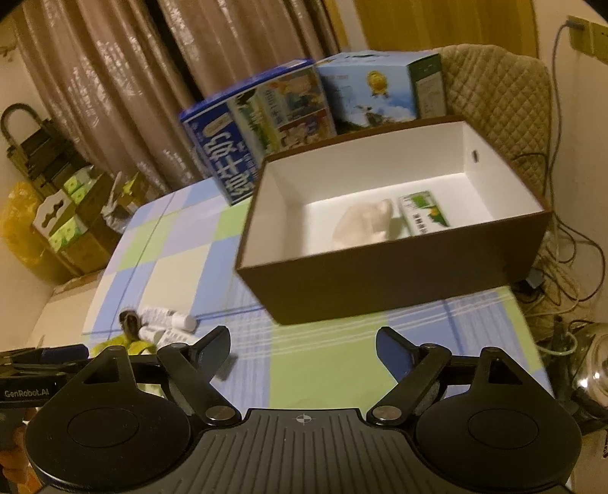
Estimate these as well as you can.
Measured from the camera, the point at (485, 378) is 0.063 m away.
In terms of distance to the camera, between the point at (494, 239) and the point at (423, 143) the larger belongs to the point at (423, 143).
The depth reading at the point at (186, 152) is 1.532 m.
